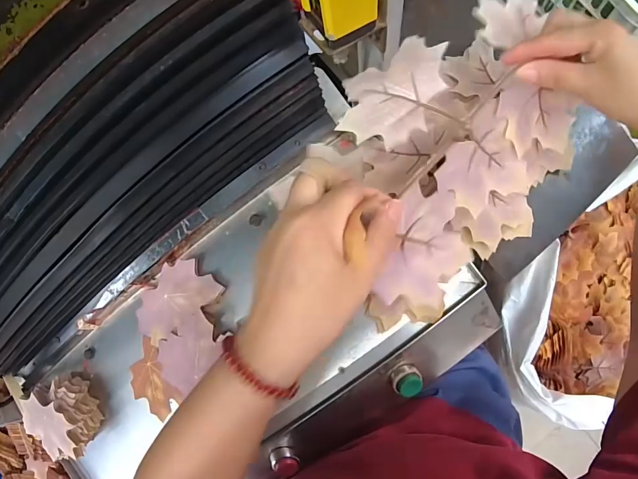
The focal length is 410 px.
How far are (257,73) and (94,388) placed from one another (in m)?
0.37

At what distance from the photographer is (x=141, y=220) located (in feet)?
1.06

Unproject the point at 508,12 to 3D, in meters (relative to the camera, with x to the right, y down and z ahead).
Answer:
(0.146, -0.183, 0.263)

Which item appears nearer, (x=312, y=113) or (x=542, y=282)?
(x=312, y=113)

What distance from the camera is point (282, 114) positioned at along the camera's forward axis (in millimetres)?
324

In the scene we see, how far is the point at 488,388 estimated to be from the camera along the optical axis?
44.5cm

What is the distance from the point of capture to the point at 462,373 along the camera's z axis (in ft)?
1.47

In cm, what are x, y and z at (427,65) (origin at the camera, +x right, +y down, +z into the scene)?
(6.9, -11.5, 24.3)

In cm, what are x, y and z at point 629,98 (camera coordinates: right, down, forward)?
(19.4, -8.9, 19.0)

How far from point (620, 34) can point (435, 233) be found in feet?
0.66

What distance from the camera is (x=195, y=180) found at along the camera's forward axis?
32.9cm

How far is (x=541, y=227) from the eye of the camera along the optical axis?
0.34 metres

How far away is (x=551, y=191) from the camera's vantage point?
1.129 feet

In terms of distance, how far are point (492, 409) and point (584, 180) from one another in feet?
0.91

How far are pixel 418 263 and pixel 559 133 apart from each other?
6.56 inches

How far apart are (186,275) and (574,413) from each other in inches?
22.07

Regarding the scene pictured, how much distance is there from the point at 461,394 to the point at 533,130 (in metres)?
0.30

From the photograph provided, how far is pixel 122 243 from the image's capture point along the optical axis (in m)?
0.33

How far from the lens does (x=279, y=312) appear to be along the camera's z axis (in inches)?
8.71
